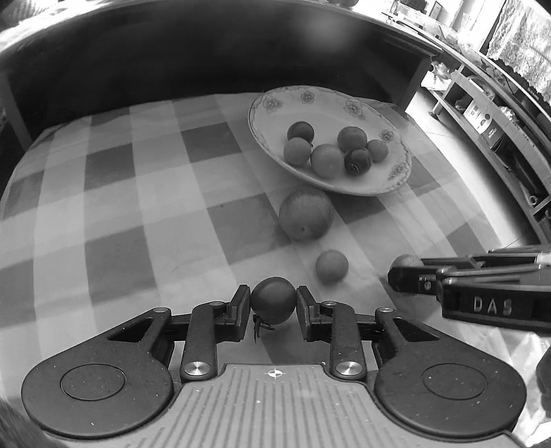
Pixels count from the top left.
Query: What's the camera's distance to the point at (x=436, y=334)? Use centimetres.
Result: Around 7.2 cm
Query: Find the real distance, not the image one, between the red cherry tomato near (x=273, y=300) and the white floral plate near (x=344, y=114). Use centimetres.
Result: Around 26.4 cm
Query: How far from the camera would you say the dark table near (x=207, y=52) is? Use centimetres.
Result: Around 23.7 cm
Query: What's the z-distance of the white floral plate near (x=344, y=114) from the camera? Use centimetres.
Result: Around 29.8 cm
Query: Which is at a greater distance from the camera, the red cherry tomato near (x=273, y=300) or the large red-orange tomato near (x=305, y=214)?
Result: The large red-orange tomato
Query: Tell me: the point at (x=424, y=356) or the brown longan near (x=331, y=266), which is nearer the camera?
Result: The point at (x=424, y=356)
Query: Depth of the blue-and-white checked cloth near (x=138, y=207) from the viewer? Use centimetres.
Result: Around 19.6 cm
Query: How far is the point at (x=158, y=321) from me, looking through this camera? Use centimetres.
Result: Around 8.7 cm
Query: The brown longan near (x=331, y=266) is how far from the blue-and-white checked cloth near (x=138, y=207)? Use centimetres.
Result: Around 16.4 cm
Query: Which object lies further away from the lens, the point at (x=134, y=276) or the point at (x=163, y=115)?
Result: The point at (x=163, y=115)
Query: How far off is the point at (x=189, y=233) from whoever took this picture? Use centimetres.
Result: Around 19.5 cm
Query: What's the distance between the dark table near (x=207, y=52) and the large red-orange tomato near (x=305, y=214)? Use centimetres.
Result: Around 22.6 cm
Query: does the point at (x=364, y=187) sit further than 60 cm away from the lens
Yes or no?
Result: No
